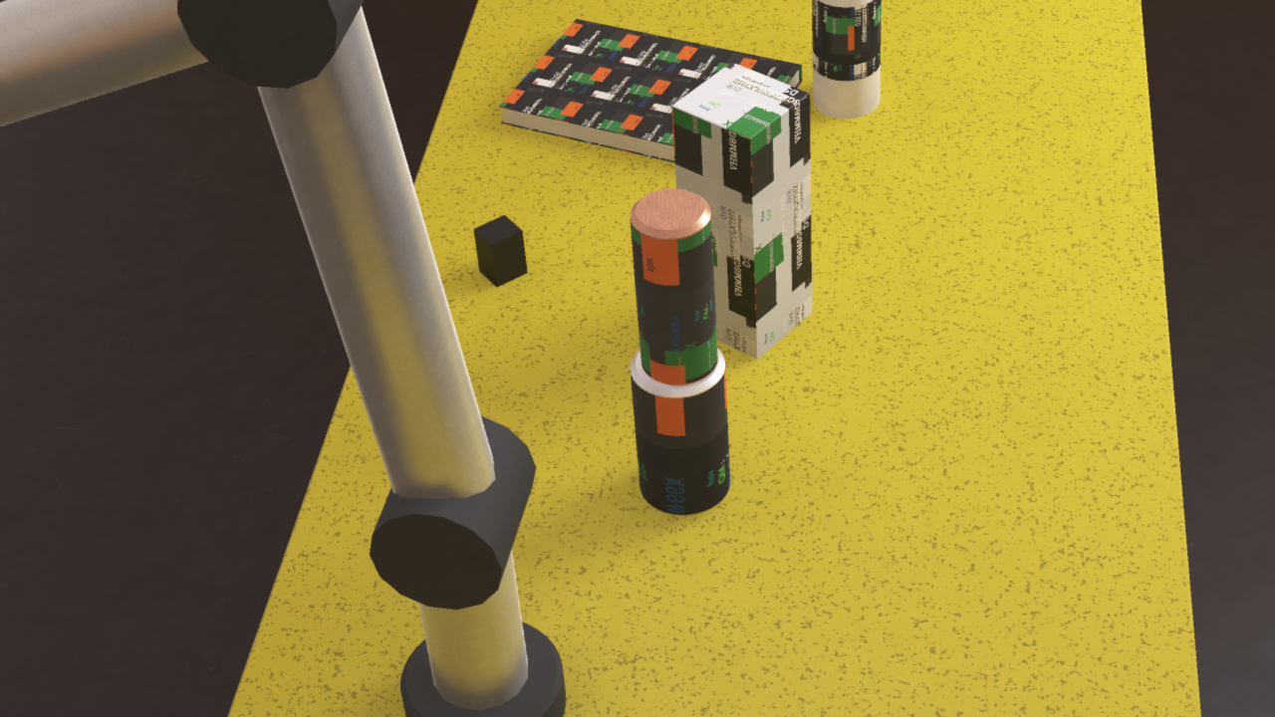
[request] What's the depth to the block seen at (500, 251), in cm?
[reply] 174 centimetres.
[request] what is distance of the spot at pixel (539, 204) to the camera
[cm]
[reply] 184 centimetres.
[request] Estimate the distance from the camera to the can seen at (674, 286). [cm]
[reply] 140 centimetres.
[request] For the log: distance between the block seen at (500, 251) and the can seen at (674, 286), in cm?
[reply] 36 centimetres.
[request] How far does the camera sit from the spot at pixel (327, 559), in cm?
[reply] 153 centimetres.
